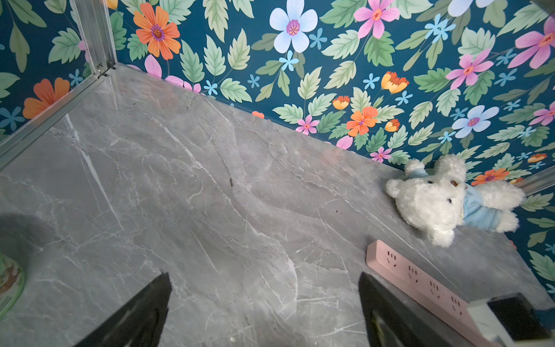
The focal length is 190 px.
pixel (396,189) distance from viewpoint:
45 cm
which nearer pixel (216,319) vs pixel (369,20):
Pixel (216,319)
pixel (307,336) depth value:
24 cm
pixel (357,84) observed depth:
44 cm
pixel (61,64) depth from viewpoint:
34 cm
pixel (61,64) to pixel (216,319) dist:
46 cm
